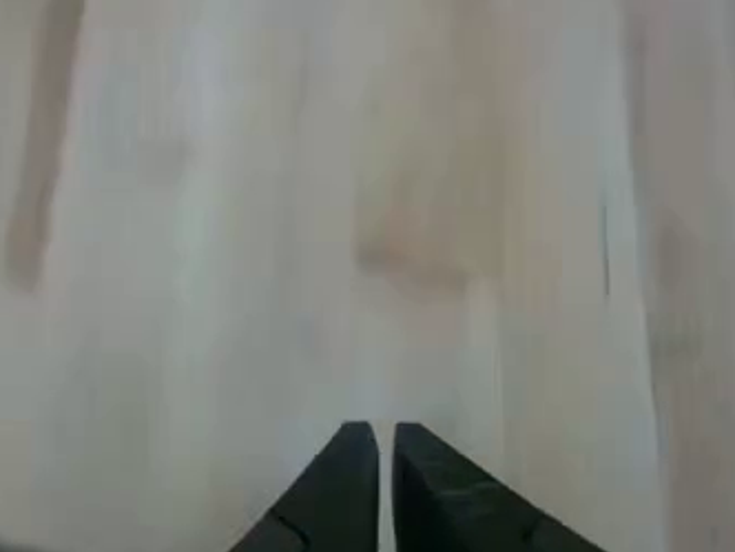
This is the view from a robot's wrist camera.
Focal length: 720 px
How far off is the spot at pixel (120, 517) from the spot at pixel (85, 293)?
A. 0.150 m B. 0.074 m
B. 0.074 m
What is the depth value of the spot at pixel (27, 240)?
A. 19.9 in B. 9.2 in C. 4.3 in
B. 9.2 in
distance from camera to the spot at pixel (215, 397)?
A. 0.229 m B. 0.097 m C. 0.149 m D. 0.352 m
A. 0.229 m
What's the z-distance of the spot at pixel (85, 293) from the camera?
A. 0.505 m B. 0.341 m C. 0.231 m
C. 0.231 m
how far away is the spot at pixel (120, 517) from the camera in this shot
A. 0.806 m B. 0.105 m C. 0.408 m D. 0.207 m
D. 0.207 m
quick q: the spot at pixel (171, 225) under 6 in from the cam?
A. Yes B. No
B. No
